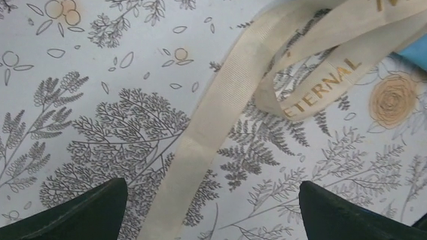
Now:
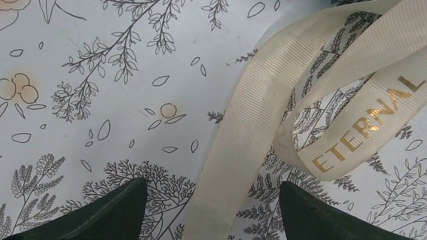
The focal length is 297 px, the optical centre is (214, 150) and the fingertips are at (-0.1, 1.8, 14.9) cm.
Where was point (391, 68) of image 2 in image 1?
[340, 52]
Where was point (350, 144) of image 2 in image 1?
[309, 102]
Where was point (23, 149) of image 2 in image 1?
[55, 63]
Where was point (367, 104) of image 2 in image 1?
[323, 75]
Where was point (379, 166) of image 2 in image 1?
[325, 129]
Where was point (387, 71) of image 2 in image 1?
[337, 54]
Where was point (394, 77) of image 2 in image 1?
[341, 59]
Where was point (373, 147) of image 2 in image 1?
[324, 104]
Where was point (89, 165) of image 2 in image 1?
[107, 88]
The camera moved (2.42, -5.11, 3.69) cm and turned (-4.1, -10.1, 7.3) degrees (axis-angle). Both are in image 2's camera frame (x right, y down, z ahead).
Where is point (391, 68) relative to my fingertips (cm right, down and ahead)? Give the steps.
Match in image 1: (340, 52)
Lens distortion: small
With the camera's turn undone = (340, 52) rotated by (4.1, 10.1, -7.3) degrees = (395, -4)
Shift in y = -4 - 68 = -72 px
Pixels from centre = -4 - 150 = -154 px
Depth = (focal length * move down - pixels from centre * move ahead) / shift = (297 * (-5.11) - (-154) * 3.69) / (-72) = (-1517.67 - (-568.26)) / (-72) = -949.41 / (-72) = 13.2 cm
Right of the camera = (x - centre x) * depth / focal length = (391 - 214) * 13.2 / 297 = 7.9 cm
Down from the camera = (y - centre y) * depth / focal length = (68 - 150) * 13.2 / 297 = -3.6 cm
From the fingertips = (right, down, depth) - fingertips = (7.9, -3.6, 13.2) - (-0.1, 1.8, 14.9) = (8.0, -5.4, -1.7) cm
Would closing now pinch that exact spot? no
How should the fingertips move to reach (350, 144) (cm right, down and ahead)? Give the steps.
Match in image 1: (309, 102)
Lens distortion: small
With the camera's turn undone = (309, 102) rotated by (4.1, 10.1, -7.3) degrees = (364, 59)
Shift in y = 59 - 144 = -85 px
Pixels from centre = 59 - 150 = -91 px
Depth = (focal length * move down - pixels from centre * move ahead) / shift = (297 * (-5.11) - (-91) * 3.69) / (-85) = (-1517.67 - (-335.79)) / (-85) = -1181.88 / (-85) = 13.9 cm
Right of the camera = (x - centre x) * depth / focal length = (350 - 214) * 13.9 / 297 = 6.4 cm
Down from the camera = (y - centre y) * depth / focal length = (144 - 150) * 13.9 / 297 = -0.3 cm
From the fingertips = (right, down, depth) - fingertips = (6.4, -0.3, 13.9) - (-0.1, 1.8, 14.9) = (6.5, -2.1, -1.0) cm
Would closing now pinch that exact spot? no
